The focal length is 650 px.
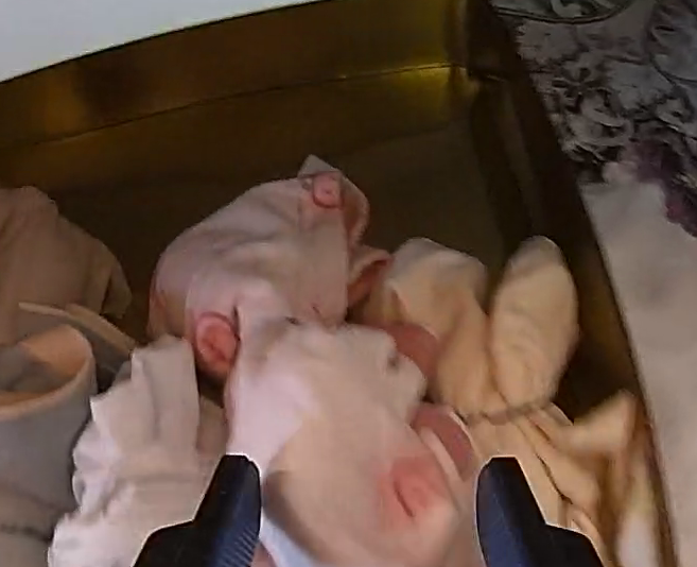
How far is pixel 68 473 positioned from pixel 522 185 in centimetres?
17.3

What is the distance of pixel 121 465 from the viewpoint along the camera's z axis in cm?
14.0

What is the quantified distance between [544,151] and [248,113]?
0.138m

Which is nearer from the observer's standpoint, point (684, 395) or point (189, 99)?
point (684, 395)

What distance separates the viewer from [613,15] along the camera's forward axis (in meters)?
0.287

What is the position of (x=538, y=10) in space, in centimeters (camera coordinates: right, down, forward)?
(9.3, -13.4, 29.5)

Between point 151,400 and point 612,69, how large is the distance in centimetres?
23.5

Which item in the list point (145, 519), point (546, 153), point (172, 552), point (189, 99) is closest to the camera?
point (172, 552)

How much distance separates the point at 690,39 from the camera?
0.271 metres

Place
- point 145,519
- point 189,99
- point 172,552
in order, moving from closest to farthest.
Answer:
point 172,552, point 145,519, point 189,99

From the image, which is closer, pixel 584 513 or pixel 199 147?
pixel 584 513

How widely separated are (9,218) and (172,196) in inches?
2.88

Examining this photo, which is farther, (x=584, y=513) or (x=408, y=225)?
(x=408, y=225)

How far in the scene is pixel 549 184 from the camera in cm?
20.5

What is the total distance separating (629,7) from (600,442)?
244 mm

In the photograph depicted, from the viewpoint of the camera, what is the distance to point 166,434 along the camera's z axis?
0.148 m

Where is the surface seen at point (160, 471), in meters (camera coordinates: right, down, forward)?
(-0.043, 0.043, 0.142)

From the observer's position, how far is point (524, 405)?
15.4cm

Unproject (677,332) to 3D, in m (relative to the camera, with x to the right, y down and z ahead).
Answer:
(0.104, 0.016, 0.190)

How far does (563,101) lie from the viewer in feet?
0.849

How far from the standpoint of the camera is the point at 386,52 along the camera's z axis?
0.915 feet

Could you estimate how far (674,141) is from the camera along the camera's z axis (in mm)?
238

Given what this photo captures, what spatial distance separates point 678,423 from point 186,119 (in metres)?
0.238
